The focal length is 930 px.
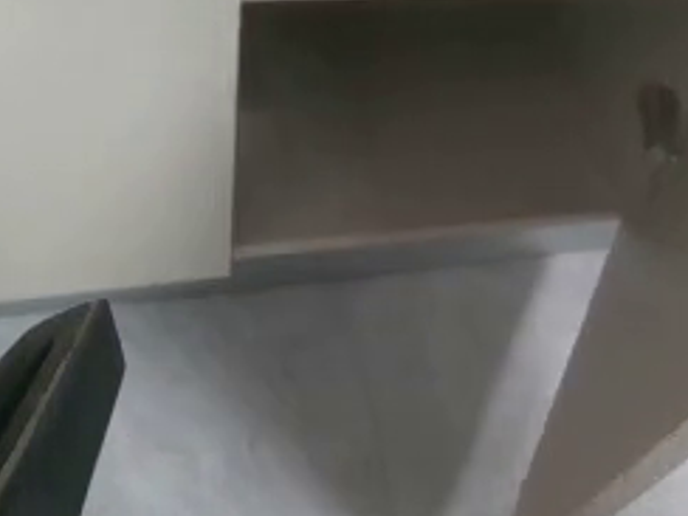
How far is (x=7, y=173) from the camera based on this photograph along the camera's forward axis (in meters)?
0.626

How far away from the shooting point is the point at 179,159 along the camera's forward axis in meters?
0.654

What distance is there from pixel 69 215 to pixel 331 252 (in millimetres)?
283

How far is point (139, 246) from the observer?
2.406ft

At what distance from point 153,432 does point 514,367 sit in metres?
0.356

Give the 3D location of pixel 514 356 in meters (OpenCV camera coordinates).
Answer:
(0.172, 0.100, 0.923)

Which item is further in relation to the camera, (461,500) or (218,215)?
(461,500)

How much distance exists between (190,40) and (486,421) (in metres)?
0.482

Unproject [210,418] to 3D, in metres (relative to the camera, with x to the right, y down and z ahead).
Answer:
(-0.122, 0.148, 0.846)

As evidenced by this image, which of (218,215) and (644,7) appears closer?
(218,215)

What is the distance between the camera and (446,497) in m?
0.834

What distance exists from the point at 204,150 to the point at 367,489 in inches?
13.91

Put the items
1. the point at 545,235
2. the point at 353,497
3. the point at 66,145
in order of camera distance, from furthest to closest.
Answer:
1. the point at 545,235
2. the point at 353,497
3. the point at 66,145

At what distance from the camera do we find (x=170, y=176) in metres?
0.666

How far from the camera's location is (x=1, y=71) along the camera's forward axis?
554 millimetres

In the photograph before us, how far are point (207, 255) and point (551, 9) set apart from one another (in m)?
0.475

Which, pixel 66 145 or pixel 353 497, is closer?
pixel 66 145

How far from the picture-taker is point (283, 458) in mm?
835

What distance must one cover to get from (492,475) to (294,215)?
11.94 inches

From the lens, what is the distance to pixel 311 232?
80.3 cm

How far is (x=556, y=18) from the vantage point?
3.229ft

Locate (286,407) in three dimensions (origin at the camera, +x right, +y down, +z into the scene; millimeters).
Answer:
(-54, 141, 862)

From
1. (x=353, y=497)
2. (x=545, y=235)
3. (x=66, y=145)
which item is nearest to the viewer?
(x=66, y=145)
